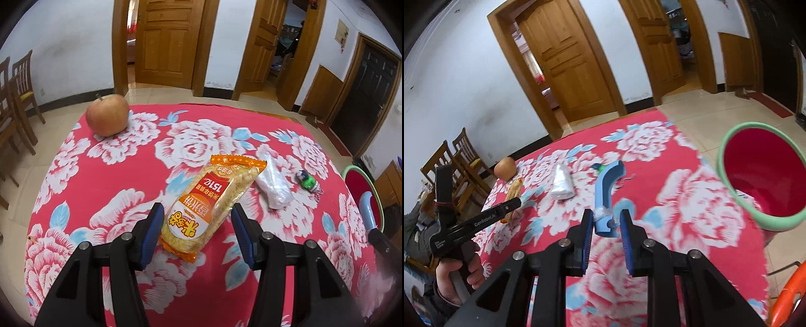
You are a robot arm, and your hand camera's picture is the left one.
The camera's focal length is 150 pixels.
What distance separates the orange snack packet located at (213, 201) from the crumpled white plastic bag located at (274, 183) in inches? The segment joining the orange snack packet located at (213, 201) and the crumpled white plastic bag located at (274, 183) has a length of 3.6 inches.
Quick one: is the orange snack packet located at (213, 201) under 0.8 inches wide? Nope.
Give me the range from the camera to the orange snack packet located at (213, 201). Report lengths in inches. The estimated depth of the orange snack packet located at (213, 201) from the camera is 4.2 inches.
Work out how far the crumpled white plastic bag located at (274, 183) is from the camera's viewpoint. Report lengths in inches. The crumpled white plastic bag located at (274, 183) is at a depth of 6.3 inches.
